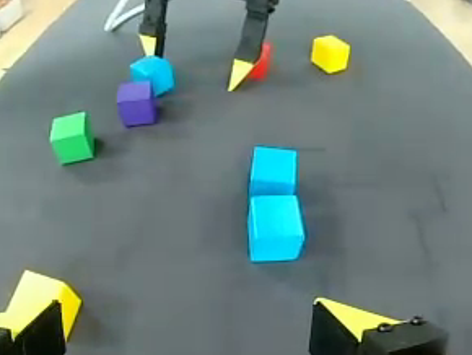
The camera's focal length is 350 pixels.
If the arm was aimed at the small light blue cube seen at (274, 215) but stopped at the purple cube seen at (135, 105), on which side of its target did it miss, left or right? Answer: Left
Say someone nudges the green cube seen at (70, 131) straight away from the middle of the picture. Would it slide right or left? Answer: Left
If this picture were rotated 180 degrees, would the small light blue cube seen at (274, 215) end up to the left or right of the green cube seen at (70, 131)? Answer: Left
If they were exactly equal in size, which would fill more of the frame: the purple cube seen at (135, 105) or the small light blue cube seen at (274, 215)? Answer: The small light blue cube
